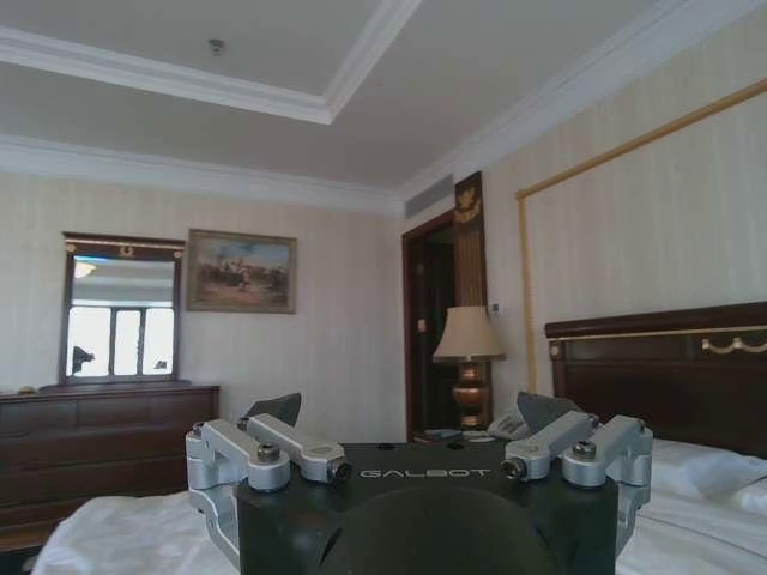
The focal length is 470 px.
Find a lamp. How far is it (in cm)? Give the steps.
Position in the image: (467, 347)
Endpoints: (449, 309), (486, 397)
Apparent size = sqrt((486 - 449)^2 + (397 - 309)^2) = 95 px
Real size ≈ 58.2 cm
Depth = focal length * real size / apparent size = 470 * 58.2 / 95 = 287.9 cm
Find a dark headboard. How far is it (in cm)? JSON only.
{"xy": [671, 361], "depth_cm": 196.8}
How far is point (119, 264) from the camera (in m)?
3.266
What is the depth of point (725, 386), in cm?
178.0
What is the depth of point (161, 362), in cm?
330.6
